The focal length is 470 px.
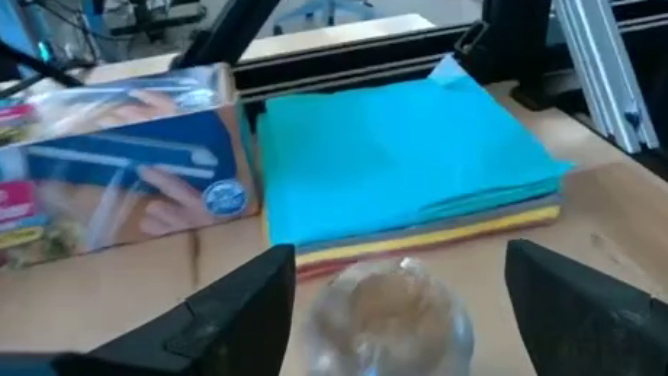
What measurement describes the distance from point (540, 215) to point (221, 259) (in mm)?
139

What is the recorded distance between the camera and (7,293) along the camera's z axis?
0.204 meters

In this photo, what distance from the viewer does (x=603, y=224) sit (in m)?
0.197

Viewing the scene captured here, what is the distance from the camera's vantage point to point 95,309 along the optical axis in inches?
7.52

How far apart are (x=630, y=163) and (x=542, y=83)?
9.1 cm

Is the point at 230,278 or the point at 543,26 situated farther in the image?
the point at 543,26

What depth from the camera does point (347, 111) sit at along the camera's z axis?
272mm

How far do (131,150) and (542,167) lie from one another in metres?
0.177

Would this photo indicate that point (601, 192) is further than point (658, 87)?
No

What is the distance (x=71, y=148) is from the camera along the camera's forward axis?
0.631 feet

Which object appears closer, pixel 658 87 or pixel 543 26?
pixel 543 26

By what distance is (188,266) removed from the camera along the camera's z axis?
0.205 m

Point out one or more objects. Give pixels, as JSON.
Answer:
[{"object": "small spice jar", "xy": [387, 341]}]

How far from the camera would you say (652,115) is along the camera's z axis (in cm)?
36.1

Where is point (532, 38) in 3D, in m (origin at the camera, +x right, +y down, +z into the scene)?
(0.132, -0.099, 0.303)

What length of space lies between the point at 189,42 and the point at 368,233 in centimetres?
15.7

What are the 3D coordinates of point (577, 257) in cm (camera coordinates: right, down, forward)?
(9.8, 2.8, 18.3)

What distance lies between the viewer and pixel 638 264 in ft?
0.578
